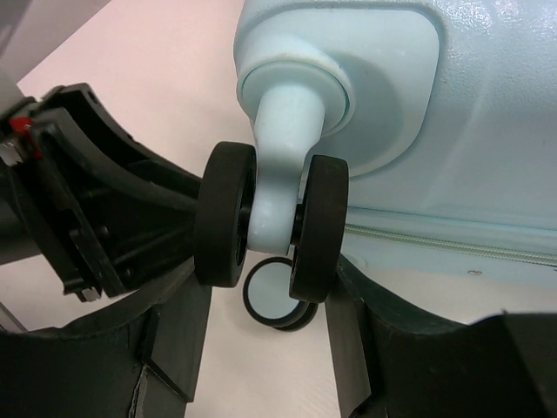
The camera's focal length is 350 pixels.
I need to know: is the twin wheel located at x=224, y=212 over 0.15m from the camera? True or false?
false

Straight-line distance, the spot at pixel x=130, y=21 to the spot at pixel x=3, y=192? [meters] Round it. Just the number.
0.49

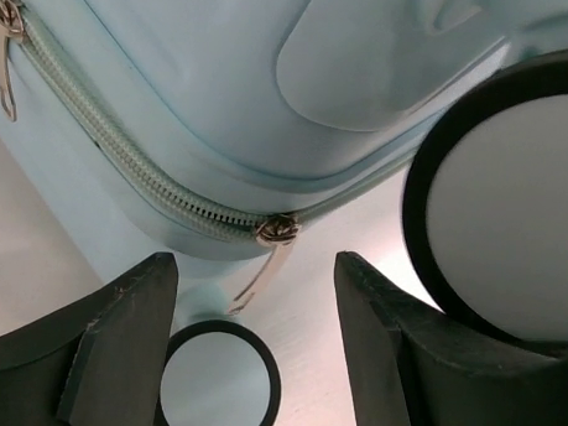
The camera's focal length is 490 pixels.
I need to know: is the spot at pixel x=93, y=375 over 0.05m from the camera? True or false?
true

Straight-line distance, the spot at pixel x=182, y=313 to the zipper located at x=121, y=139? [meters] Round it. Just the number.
0.12

